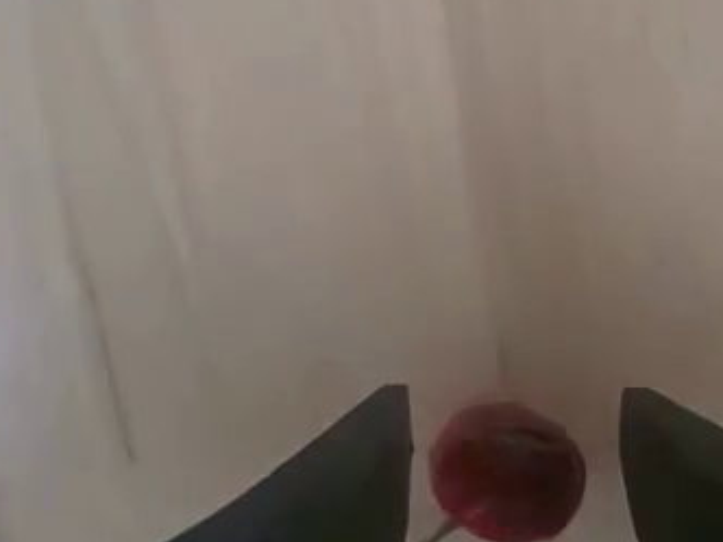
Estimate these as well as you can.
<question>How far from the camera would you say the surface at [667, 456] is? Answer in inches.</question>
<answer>3.4</answer>
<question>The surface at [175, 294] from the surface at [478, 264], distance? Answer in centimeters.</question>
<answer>5.2</answer>
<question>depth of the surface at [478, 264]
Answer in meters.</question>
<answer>0.117</answer>
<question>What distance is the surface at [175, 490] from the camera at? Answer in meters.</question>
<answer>0.131</answer>
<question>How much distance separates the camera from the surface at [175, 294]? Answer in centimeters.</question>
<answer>12.7</answer>
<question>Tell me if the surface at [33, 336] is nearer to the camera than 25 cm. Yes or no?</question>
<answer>Yes</answer>
